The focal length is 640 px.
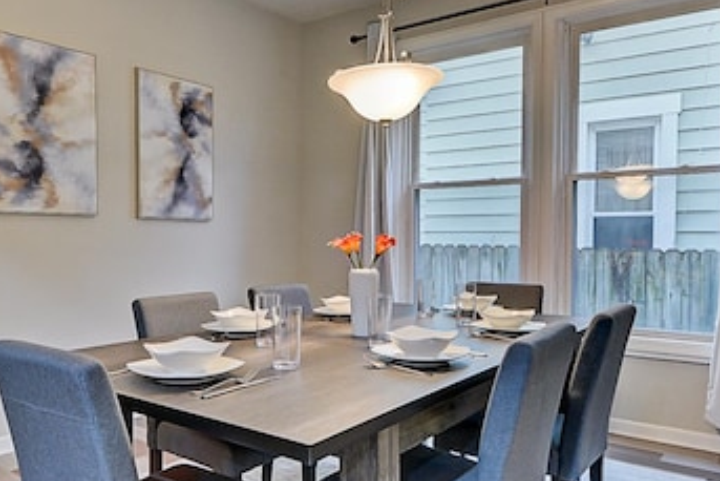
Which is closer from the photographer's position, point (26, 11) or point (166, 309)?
point (166, 309)

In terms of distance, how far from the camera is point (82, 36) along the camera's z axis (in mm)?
3220

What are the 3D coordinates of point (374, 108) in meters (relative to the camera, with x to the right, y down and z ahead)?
(0.04, -0.48, 2.33)

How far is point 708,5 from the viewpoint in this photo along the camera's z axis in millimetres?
3464

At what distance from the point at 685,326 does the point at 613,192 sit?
0.80m

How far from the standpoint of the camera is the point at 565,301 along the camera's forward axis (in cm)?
376

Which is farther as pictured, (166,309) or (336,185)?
(336,185)

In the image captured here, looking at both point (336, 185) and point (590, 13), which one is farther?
point (336, 185)

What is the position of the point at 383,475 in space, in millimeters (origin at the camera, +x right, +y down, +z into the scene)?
(44, 506, 1379)

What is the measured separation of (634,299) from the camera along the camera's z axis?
365 cm

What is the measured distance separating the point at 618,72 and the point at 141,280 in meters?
2.92

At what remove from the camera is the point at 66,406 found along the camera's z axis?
1.10m

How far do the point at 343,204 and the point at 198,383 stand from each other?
3.17 metres

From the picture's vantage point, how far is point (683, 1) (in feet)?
11.5

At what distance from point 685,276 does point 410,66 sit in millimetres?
2133

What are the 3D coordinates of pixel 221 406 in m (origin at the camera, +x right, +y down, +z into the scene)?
(-0.29, 0.34, 1.29)

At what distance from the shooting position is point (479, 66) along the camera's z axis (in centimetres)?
411

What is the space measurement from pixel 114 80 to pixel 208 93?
0.69m

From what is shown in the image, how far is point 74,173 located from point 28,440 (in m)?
2.23

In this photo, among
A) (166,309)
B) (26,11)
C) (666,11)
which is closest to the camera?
(166,309)

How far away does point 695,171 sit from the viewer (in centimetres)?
348

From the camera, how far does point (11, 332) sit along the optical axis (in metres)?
2.94

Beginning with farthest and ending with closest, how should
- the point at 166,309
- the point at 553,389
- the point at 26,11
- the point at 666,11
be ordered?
1. the point at 666,11
2. the point at 26,11
3. the point at 166,309
4. the point at 553,389
